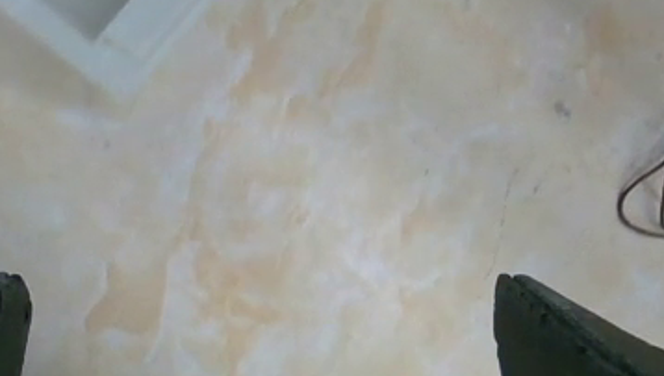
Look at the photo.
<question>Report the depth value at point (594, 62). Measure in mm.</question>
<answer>About 355 millimetres</answer>
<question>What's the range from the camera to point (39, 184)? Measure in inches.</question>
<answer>About 12.5 inches</answer>
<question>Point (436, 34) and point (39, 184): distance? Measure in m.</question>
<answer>About 0.176 metres</answer>
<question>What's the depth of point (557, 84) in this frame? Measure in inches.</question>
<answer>About 13.9 inches</answer>
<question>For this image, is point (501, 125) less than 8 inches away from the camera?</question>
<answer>No</answer>
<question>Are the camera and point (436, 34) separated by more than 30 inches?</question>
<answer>No</answer>
